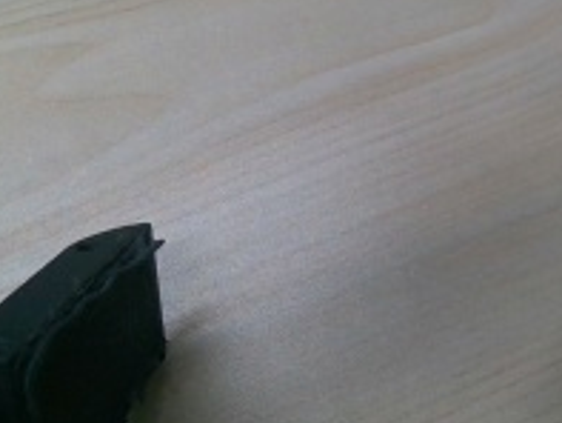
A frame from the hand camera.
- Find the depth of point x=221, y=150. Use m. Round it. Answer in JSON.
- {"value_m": 0.13}
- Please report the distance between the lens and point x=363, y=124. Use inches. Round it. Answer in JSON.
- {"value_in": 5}
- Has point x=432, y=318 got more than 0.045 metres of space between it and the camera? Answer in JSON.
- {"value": true}
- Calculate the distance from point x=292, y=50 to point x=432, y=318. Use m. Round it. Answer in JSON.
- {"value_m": 0.07}
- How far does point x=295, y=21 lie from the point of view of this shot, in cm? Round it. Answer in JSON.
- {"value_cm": 15}
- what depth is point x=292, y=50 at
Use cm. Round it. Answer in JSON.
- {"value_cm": 14}
